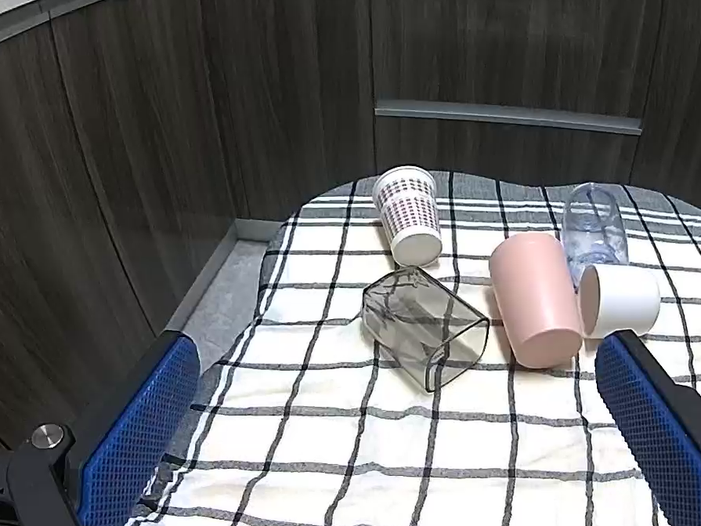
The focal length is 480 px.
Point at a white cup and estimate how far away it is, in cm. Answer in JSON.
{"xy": [618, 297], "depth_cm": 37.2}
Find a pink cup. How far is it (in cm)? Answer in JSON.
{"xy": [530, 276], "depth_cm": 39.0}
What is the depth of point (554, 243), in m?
0.421
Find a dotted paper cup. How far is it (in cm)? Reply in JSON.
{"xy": [404, 194], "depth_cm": 50.2}
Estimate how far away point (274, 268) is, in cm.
49.3
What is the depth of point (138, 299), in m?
0.818
